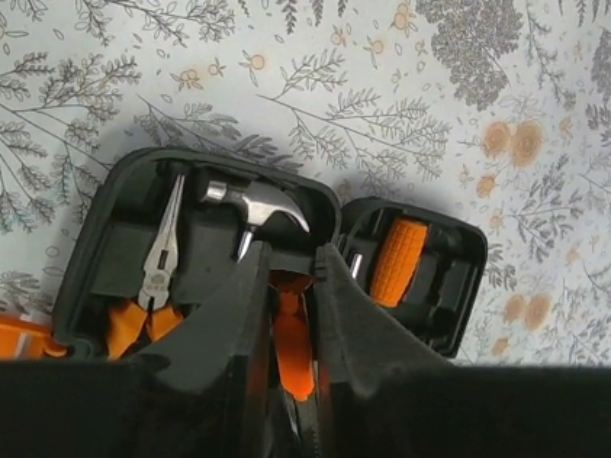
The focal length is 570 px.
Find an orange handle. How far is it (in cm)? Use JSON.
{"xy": [401, 251], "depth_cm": 38.4}
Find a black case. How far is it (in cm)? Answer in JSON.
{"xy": [124, 216], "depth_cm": 27.9}
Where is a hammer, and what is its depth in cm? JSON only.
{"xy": [260, 200], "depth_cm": 31.8}
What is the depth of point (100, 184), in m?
0.293
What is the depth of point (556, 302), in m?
0.571
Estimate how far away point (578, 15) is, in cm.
47.2
